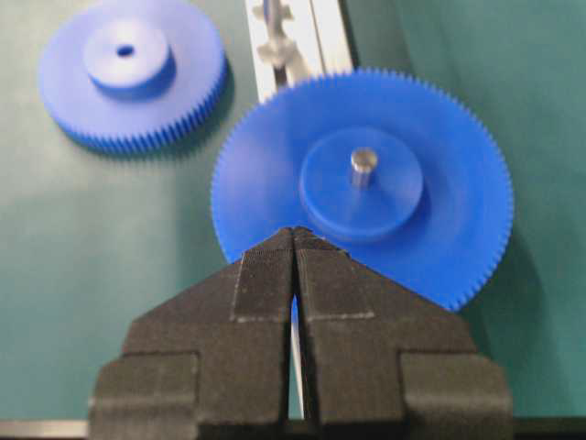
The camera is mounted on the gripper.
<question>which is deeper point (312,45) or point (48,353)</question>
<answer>Point (312,45)</answer>
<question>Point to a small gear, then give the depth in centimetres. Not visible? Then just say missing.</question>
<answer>(131,71), 34 cm</answer>
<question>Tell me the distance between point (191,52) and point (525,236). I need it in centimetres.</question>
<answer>22 cm</answer>
